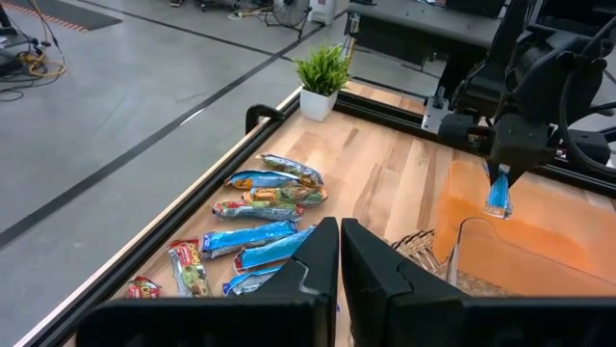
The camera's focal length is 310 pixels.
I'd like to know the width of the small potted plant near 321,70. I need it in centimeters.
9.0
The small potted plant near 321,70: how long? I need it in centimeters.
13.6
What's the z-distance of the small potted plant near 321,70 from the camera? I need it in centimeters.
62.9
